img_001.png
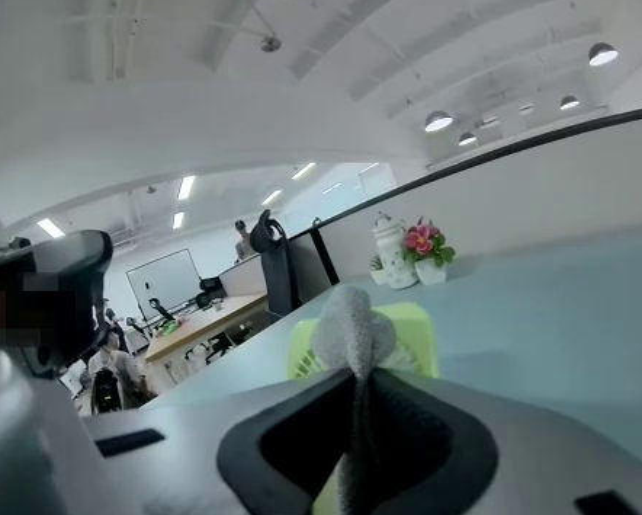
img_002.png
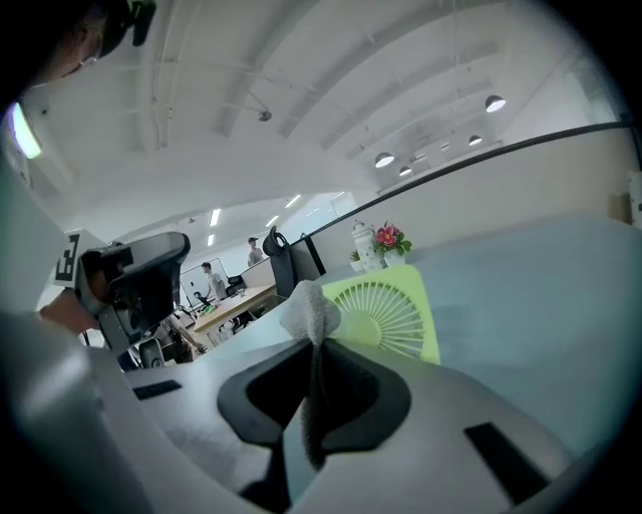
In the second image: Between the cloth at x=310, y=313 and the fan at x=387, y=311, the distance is 8 centimetres.
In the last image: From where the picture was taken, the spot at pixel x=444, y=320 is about 18 centimetres away.
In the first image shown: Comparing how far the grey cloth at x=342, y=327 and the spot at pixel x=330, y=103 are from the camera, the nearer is the grey cloth at x=342, y=327.
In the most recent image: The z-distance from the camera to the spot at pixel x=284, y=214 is 530 centimetres.
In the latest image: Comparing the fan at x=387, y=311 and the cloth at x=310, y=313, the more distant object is the fan.
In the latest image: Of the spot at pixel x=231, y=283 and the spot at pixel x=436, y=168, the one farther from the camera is the spot at pixel x=436, y=168.
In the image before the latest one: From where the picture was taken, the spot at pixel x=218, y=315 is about 130 centimetres away.
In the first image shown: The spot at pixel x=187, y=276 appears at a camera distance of 384 centimetres.
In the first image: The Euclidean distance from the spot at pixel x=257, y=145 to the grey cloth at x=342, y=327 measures 304 centimetres.
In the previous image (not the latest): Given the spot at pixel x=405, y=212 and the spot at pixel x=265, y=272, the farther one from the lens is the spot at pixel x=265, y=272.
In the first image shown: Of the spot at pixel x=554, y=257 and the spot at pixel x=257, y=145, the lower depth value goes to the spot at pixel x=554, y=257.
